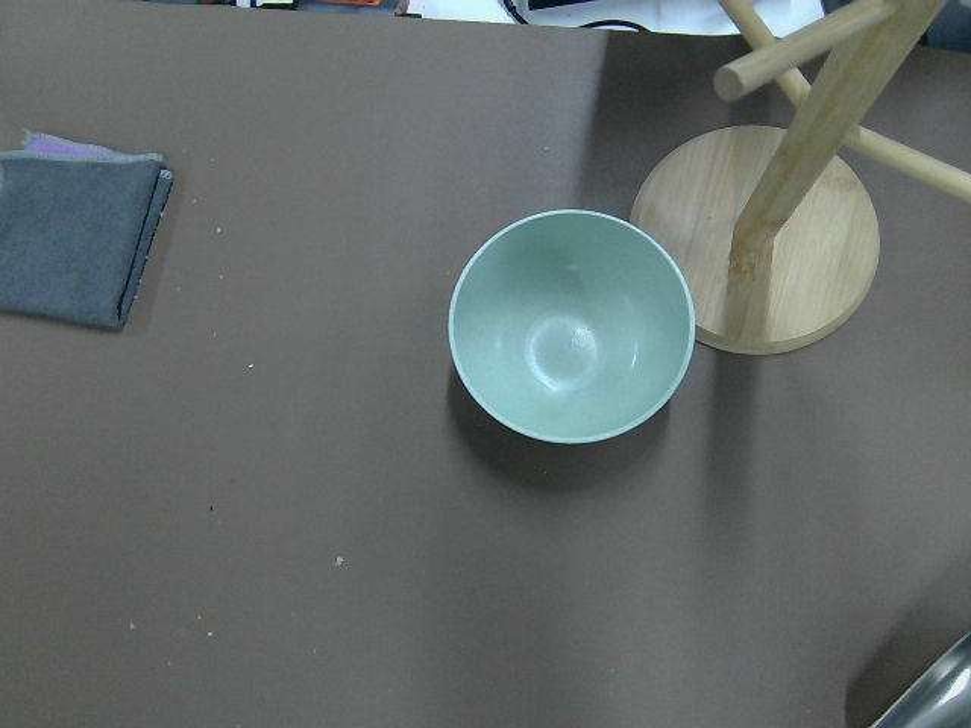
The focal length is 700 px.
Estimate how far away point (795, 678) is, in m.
0.383
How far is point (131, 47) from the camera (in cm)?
53.2
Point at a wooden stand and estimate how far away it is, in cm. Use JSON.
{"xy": [766, 223], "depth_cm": 39.5}
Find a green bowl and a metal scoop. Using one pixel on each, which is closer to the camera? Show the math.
Green bowl: at (571, 314), depth: about 43.6 cm
Metal scoop: at (935, 701), depth: about 35.0 cm
Comparison: 35.0 < 43.6
Closer to the camera: metal scoop
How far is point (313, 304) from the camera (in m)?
0.466
